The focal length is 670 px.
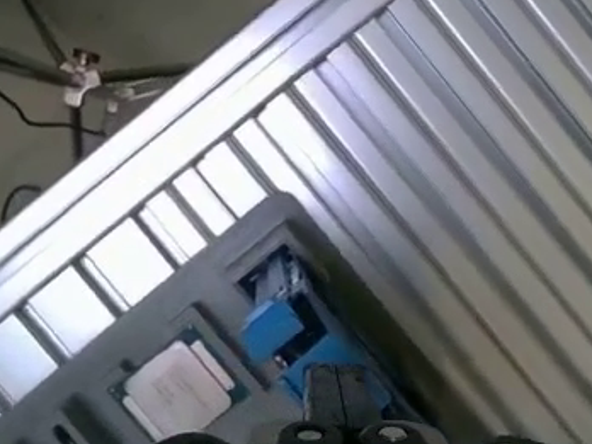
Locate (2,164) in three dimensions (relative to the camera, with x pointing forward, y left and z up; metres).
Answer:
(1.154, 0.513, 0.101)

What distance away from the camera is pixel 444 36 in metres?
0.335

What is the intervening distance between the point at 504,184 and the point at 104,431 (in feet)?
0.767

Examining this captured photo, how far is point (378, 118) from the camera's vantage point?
0.338 meters

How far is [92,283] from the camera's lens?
343 mm

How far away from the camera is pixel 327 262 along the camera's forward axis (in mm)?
339

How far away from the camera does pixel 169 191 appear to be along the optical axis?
341 mm

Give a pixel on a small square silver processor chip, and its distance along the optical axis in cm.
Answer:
(179, 385), 32.4 cm

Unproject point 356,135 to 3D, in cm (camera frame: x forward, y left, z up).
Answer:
(33.9, -3.1, 4.4)

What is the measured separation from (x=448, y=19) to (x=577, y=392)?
0.666 feet

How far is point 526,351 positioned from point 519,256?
0.049 metres

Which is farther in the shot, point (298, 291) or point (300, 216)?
point (300, 216)

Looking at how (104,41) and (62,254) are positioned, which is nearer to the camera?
(62,254)

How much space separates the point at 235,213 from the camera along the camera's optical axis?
34.1cm

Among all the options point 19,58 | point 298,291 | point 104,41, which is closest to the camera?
point 298,291

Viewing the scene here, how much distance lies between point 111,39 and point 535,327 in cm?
97.3

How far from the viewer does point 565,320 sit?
13.73 inches

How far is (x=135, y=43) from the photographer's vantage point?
3.721 ft
